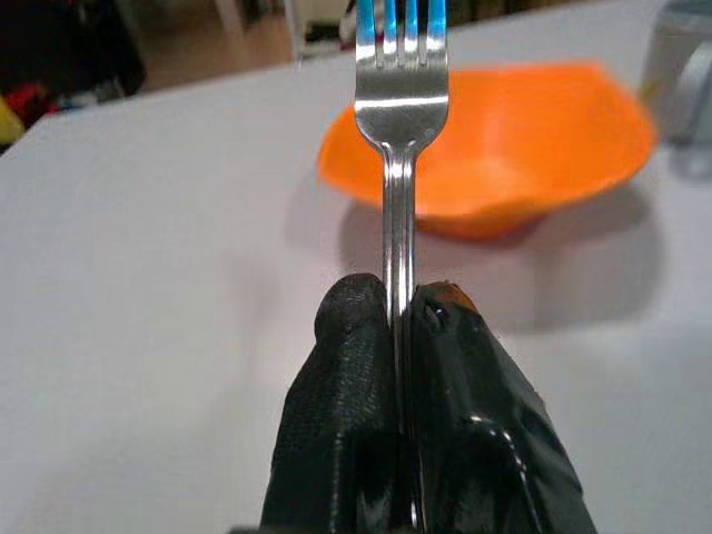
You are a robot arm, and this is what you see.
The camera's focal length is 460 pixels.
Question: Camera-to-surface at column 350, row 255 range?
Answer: About 301 mm.

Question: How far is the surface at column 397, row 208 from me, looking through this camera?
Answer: About 107 mm.

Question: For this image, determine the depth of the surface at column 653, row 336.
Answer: About 222 mm.

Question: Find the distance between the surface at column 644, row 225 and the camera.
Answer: About 280 mm.

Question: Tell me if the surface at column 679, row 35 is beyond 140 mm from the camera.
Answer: Yep.

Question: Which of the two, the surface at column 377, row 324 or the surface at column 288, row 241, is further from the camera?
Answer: The surface at column 288, row 241.

